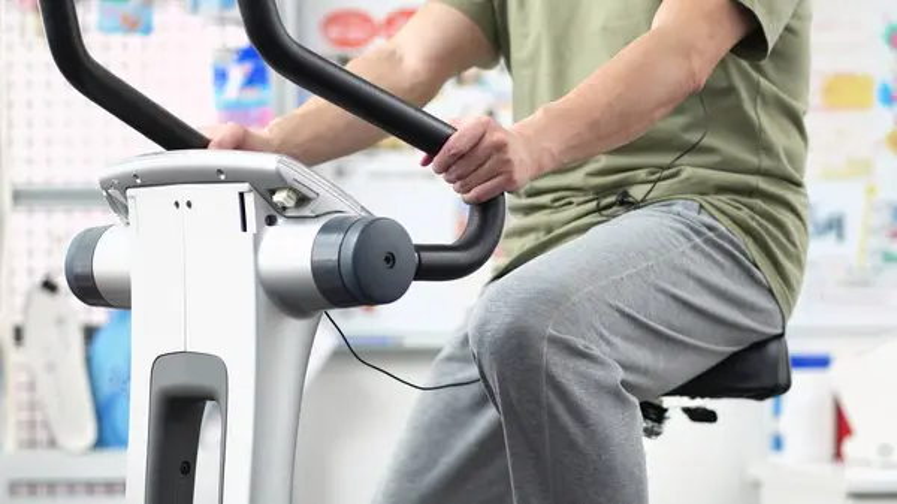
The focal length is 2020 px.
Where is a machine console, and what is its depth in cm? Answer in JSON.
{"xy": [229, 174], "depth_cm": 258.7}
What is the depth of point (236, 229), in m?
2.593
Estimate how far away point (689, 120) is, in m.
3.214
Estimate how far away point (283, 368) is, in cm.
261.4
